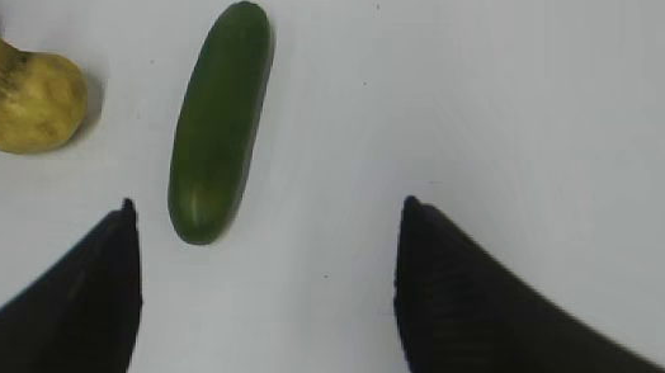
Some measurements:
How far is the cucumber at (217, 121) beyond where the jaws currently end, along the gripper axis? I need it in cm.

~25.2 cm.

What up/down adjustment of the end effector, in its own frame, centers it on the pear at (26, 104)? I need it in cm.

Down: 8.2 cm.

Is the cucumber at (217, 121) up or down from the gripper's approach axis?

Down.

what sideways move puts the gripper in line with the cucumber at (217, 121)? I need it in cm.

Left: 2.6 cm.

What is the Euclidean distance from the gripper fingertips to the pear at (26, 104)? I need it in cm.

~31.0 cm.

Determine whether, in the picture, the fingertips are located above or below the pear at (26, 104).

Below.

